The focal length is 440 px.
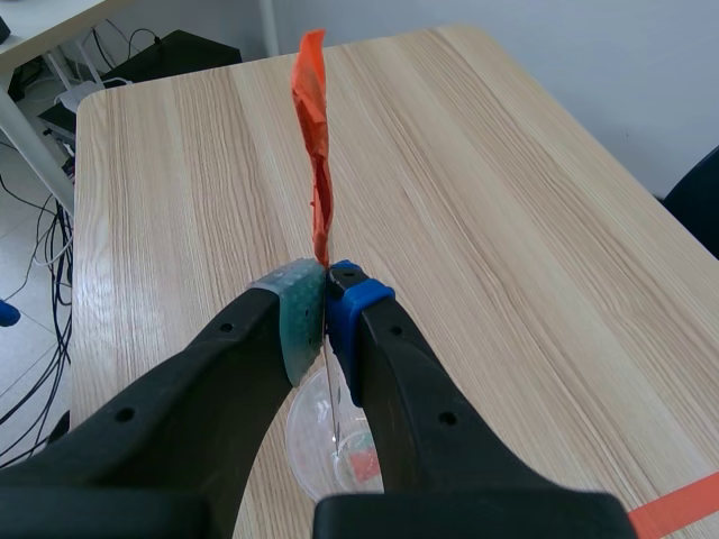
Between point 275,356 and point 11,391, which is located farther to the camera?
point 11,391

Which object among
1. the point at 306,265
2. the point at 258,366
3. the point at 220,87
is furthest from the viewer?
the point at 220,87

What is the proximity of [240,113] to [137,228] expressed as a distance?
0.204m

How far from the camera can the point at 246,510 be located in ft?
1.007

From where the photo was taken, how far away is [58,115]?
0.978 m

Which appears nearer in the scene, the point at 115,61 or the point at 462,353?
the point at 462,353

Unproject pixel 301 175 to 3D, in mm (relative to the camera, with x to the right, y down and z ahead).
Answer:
(-73, -103, 496)

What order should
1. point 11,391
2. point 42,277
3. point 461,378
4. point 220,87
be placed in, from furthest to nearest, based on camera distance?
point 42,277
point 11,391
point 220,87
point 461,378

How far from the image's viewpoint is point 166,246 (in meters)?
0.440

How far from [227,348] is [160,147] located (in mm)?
519

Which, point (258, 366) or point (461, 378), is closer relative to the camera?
point (258, 366)

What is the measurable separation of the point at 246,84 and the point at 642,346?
558mm

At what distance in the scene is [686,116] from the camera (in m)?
0.682

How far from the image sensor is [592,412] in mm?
345

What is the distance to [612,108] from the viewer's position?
0.757 meters

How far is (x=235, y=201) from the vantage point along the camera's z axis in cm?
47.5

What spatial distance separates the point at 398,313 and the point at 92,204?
48.9 cm

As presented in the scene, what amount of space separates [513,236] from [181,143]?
40.1 cm

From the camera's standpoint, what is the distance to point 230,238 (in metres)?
0.446

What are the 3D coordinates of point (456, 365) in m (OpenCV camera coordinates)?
(0.075, 0.082, 0.368)

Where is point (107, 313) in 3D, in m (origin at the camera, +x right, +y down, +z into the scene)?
(-0.237, 0.043, 0.397)

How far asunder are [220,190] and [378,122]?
21.0cm

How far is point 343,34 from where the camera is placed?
1.169 meters
